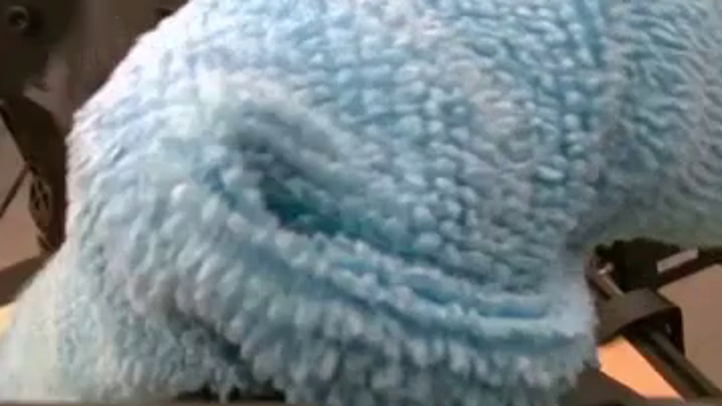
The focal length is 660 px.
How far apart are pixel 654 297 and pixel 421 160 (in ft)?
1.515

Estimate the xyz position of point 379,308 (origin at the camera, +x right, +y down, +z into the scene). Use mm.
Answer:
(1, 9, 57)

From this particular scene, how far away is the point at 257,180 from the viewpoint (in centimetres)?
5.9

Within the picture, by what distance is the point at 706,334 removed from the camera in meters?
1.551

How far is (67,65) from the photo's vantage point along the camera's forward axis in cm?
12.7

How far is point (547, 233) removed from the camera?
2.53 inches

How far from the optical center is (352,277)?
5.7 cm

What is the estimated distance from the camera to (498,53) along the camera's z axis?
6.4 cm

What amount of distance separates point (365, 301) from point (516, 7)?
0.033 metres

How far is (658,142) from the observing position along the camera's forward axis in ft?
0.236

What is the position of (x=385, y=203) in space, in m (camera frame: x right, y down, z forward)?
(0.002, 0.000, 0.059)

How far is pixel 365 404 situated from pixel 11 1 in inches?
4.40

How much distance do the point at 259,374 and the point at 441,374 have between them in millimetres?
16

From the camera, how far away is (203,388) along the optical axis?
60 millimetres

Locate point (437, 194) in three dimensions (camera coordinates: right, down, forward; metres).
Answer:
(0.007, -0.001, 0.060)

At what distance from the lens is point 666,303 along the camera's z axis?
1.524 ft
